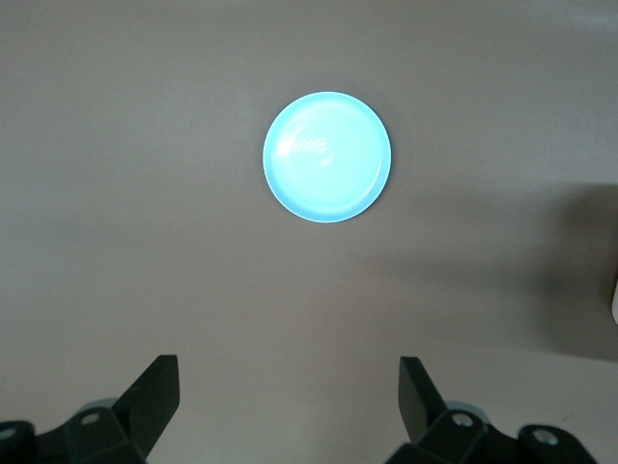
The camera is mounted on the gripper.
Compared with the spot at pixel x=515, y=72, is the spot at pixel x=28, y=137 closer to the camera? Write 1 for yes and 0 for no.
0

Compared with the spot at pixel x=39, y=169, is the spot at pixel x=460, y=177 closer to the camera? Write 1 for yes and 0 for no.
1

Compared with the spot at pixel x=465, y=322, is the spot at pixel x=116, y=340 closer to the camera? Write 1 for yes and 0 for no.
0

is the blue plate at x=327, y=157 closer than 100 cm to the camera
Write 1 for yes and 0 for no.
1

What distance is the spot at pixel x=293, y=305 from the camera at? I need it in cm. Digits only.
60.6

